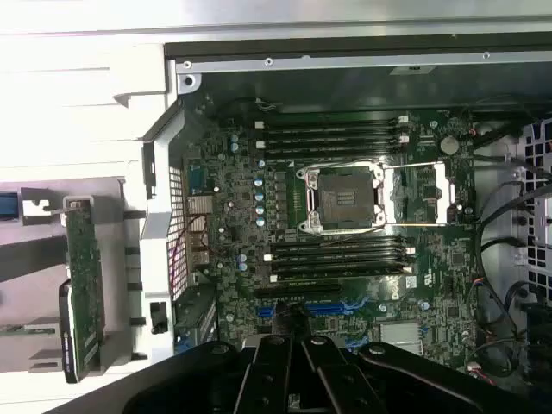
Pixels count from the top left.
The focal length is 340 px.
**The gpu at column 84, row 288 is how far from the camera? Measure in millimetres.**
311 mm.

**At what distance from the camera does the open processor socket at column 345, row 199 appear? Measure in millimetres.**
360 mm.

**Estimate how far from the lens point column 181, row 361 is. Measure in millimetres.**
94 mm.

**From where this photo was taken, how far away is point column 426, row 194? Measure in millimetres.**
363 mm.

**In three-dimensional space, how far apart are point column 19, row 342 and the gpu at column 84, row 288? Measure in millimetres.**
139 mm.

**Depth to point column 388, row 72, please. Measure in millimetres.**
241 mm.

